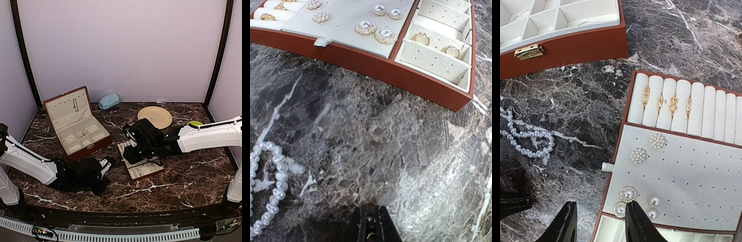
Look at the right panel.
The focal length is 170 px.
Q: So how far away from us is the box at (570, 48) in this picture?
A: 0.184 meters
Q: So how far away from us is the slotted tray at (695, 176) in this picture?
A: 0.151 meters
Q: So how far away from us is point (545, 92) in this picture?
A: 0.212 meters
